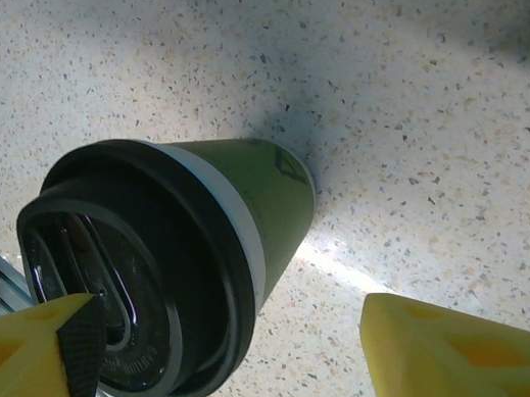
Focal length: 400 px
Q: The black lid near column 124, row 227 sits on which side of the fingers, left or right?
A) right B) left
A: B
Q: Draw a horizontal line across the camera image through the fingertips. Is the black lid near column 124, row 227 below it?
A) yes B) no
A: B
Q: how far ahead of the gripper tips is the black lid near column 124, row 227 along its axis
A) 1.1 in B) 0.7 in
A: B
